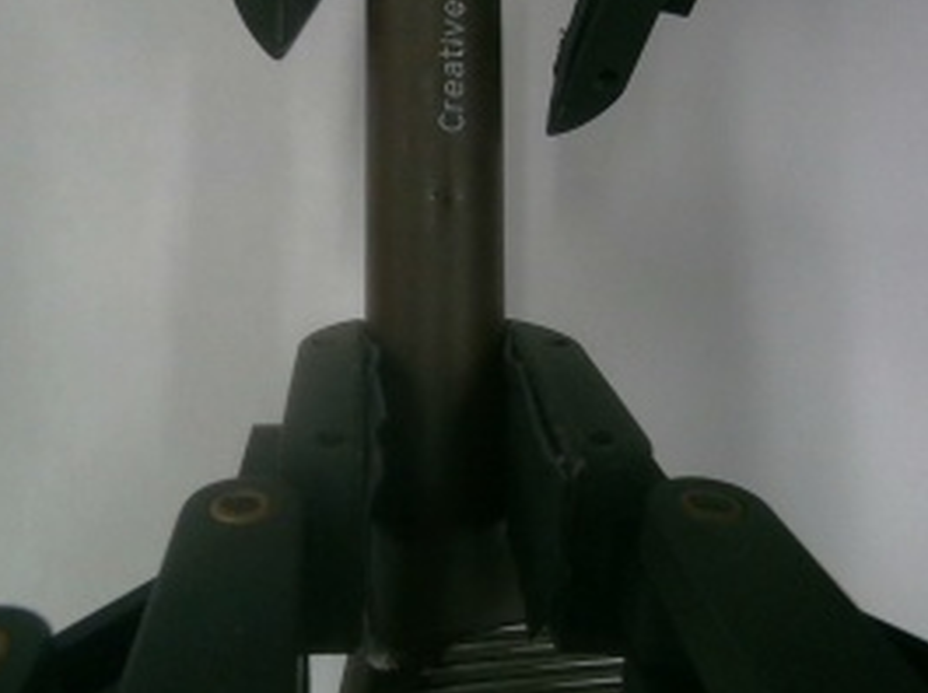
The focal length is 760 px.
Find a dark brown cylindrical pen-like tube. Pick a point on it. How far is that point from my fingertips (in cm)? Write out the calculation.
Where the fingertips would meet: at (426, 390), depth ≈ 11.4 cm
Dark brown cylindrical pen-like tube: at (435, 239), depth ≈ 8.1 cm
Ahead = object depth − fingertip depth = 8.1 − 11.4 = -3.3 cm
Right of the fingertips ≈ -0.2 cm
Down from the fingertips ≈ -1.8 cm
Distance = √(ahead² + right² + down²) = √((-3.3)² + (-0.2)² + (-1.8)²) = 3.8 cm
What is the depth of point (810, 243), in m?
0.16
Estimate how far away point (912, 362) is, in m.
0.16
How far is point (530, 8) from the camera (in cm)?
17.1
